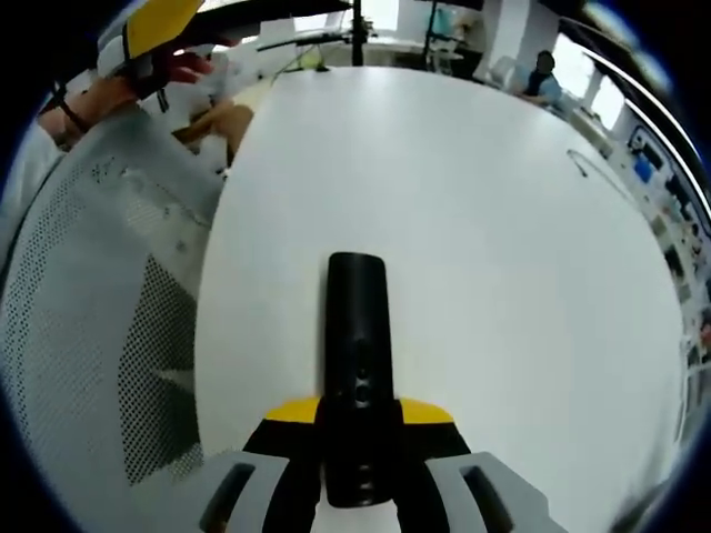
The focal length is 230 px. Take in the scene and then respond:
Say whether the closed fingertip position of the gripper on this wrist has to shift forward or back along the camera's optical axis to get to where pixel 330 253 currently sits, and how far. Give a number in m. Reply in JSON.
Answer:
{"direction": "forward", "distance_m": 0.038}

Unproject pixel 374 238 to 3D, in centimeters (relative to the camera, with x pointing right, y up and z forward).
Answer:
(1.3, 3.6, 17.2)

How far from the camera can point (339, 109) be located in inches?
10.94

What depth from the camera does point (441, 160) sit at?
222mm

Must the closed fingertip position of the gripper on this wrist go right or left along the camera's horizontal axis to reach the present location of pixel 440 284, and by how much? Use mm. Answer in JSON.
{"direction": "right", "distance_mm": 46}

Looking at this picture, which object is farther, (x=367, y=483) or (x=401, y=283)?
(x=401, y=283)

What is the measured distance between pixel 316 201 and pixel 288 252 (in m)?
0.054

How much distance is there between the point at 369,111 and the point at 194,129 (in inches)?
31.94

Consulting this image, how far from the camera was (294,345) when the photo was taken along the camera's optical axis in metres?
0.137

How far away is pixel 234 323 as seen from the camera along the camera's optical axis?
0.141m

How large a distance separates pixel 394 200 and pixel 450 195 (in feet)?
0.185

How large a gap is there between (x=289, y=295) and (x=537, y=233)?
0.778 ft

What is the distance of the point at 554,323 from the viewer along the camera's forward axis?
14.3 centimetres

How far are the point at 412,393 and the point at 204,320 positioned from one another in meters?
0.147

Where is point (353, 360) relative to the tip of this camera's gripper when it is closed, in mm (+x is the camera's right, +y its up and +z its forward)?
(-13, 20, -18)

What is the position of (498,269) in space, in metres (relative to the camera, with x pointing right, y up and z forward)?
(0.112, 0.014, 0.163)

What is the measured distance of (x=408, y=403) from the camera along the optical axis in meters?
0.096

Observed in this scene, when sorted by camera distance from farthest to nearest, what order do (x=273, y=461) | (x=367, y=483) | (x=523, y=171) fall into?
1. (x=523, y=171)
2. (x=367, y=483)
3. (x=273, y=461)

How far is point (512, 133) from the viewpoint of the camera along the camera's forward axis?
0.291 m

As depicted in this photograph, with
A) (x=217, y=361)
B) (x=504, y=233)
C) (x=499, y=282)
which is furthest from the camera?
(x=504, y=233)

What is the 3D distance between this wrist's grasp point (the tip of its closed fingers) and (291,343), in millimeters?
56

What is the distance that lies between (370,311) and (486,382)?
0.091 meters

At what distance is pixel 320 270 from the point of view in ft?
0.523

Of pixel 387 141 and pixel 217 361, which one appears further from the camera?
pixel 387 141

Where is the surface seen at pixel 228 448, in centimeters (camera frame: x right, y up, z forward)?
(-8.0, -10.1, 10.5)

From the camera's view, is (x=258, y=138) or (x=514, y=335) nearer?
(x=514, y=335)

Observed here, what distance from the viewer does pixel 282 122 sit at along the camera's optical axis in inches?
10.23
